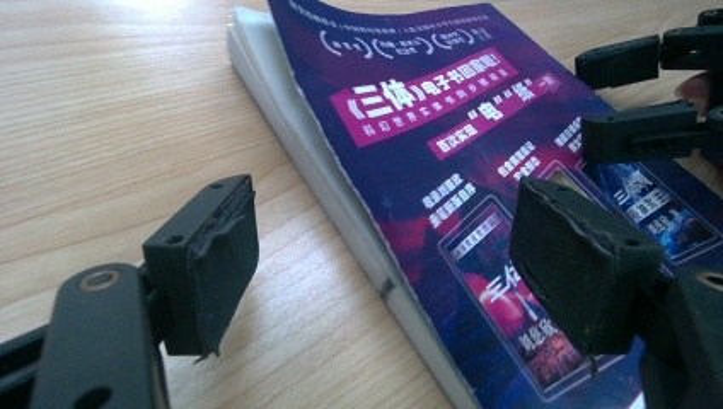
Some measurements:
In this photo, of pixel (219, 96) and pixel (606, 259), the one closer to the camera is pixel (606, 259).
The additional distance from the camera to pixel (420, 234), beyond pixel (578, 195), is 3.7 cm.
From the lens, pixel (55, 164) is about 12.6 cm away.
From the lens, pixel (422, 271) is about 11.8 cm away.
The estimated depth of pixel (277, 82) from the camera is 14.3 cm.
The actual distance between pixel (277, 82) and pixel (422, 271) is close to 9.0 cm.
